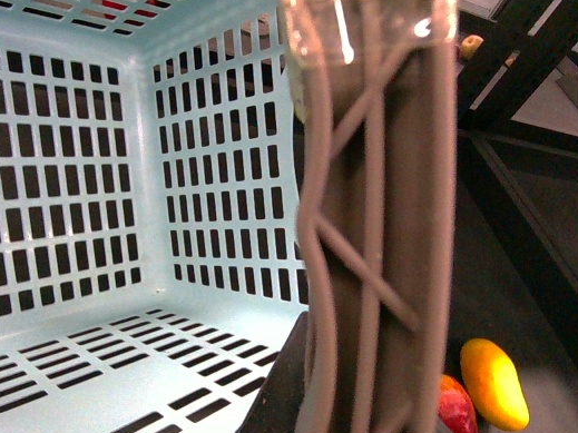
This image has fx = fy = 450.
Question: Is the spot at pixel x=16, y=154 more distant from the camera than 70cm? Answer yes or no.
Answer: No

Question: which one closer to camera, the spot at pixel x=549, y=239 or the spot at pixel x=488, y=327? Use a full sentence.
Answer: Looking at the spot at pixel x=549, y=239 and the spot at pixel x=488, y=327, what sits nearer the lens is the spot at pixel x=488, y=327.

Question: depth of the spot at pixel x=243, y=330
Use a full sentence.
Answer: Looking through the camera, the spot at pixel x=243, y=330 is about 29.1cm away.

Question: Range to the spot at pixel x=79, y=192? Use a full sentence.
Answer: The distance from the camera to the spot at pixel x=79, y=192 is 31.0cm.

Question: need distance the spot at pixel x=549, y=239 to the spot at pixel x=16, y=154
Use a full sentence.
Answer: The direct distance between the spot at pixel x=549, y=239 and the spot at pixel x=16, y=154 works out to 85.1cm.

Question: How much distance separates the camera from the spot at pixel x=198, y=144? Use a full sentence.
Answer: The camera sees the spot at pixel x=198, y=144 at a depth of 32.4cm.

